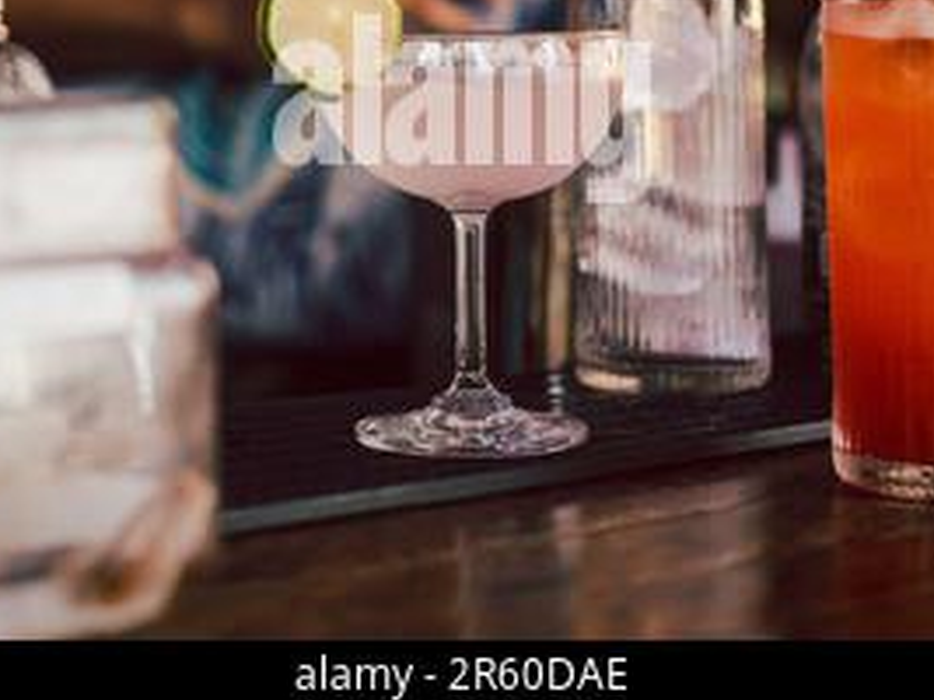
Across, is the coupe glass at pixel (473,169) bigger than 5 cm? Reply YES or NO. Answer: YES.
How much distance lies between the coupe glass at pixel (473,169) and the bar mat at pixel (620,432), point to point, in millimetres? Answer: 107 mm.
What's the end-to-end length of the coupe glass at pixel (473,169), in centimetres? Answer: 14.8 cm.
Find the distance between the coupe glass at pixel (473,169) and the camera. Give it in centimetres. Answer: 102.3 cm.
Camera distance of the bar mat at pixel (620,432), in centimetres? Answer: 99.7 cm.
